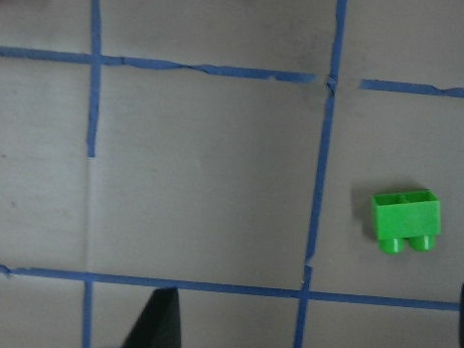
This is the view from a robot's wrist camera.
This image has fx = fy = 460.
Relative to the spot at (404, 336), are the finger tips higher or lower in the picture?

Higher

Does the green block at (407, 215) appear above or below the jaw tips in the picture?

Above

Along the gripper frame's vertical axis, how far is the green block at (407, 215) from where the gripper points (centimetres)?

Down 5.4 cm

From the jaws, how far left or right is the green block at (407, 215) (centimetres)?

Right 11.1 cm

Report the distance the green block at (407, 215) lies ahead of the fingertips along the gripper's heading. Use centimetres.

Approximately 29.6 cm

